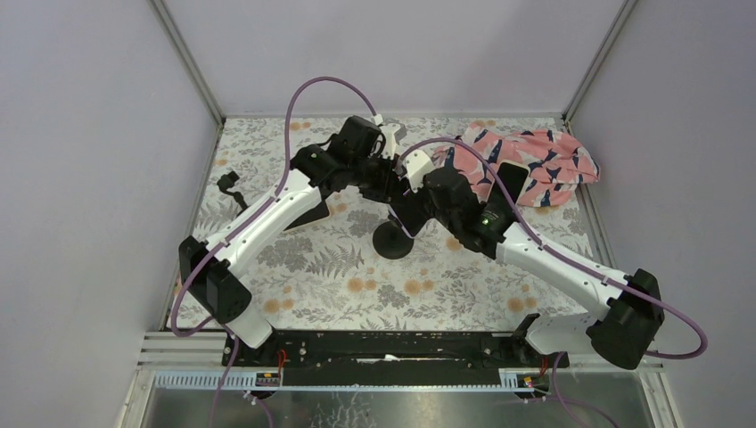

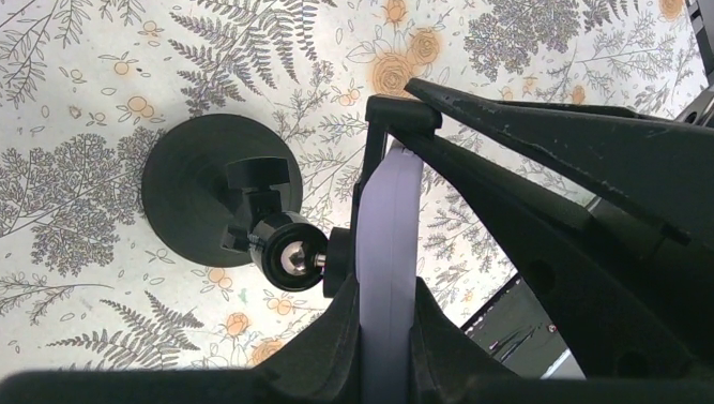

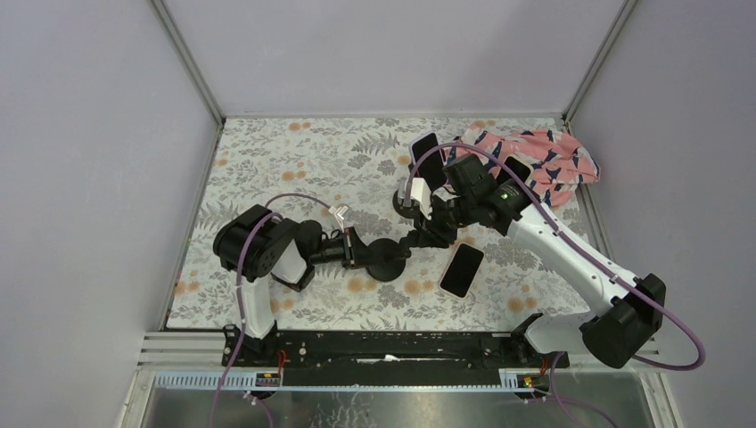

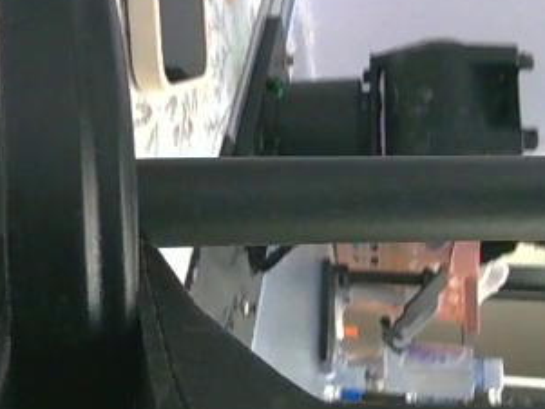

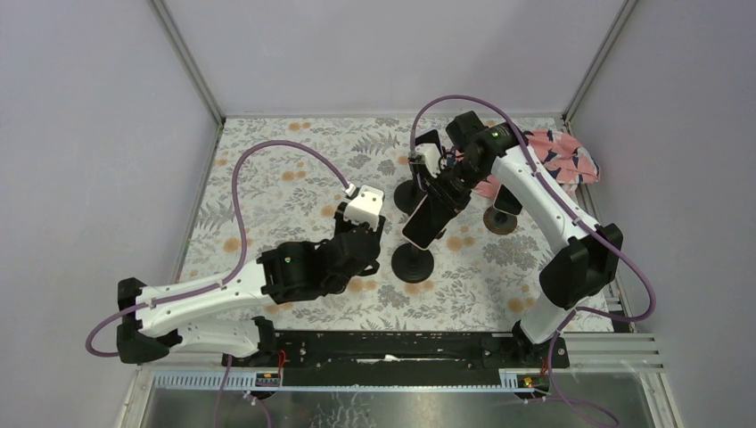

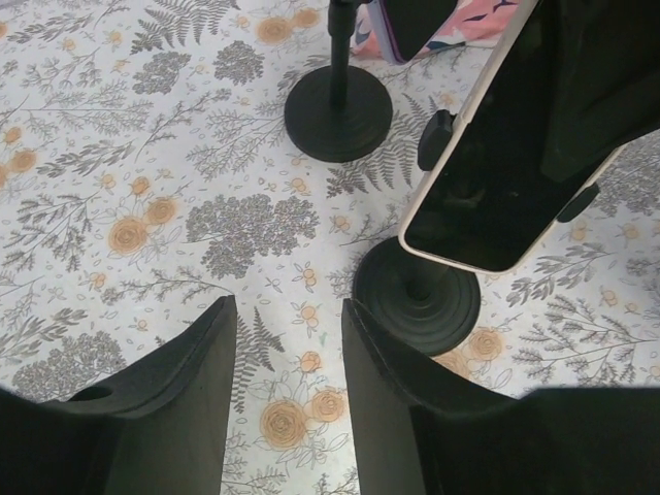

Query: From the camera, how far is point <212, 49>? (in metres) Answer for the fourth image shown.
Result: 0.425
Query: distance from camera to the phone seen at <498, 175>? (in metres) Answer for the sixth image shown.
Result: 0.228
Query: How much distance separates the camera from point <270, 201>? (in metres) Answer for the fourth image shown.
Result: 0.156
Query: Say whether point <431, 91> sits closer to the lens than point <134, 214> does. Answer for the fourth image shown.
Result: no
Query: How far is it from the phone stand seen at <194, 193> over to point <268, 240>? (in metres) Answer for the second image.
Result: 0.130
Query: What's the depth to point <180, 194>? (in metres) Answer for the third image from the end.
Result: 0.149
